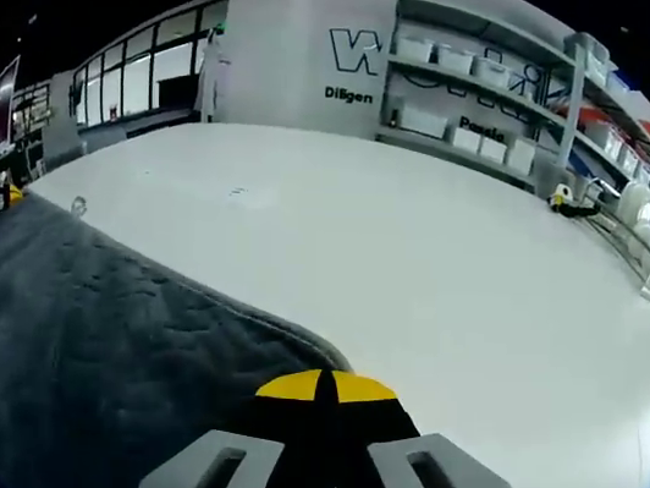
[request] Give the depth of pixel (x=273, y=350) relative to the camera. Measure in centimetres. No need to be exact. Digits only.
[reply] 12
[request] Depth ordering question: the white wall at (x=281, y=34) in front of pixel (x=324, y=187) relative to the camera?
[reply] No
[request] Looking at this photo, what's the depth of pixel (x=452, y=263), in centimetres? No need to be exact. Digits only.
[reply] 22
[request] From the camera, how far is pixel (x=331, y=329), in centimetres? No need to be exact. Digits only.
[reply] 14
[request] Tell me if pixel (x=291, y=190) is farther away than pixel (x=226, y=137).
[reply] No
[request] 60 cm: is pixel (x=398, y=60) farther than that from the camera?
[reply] Yes
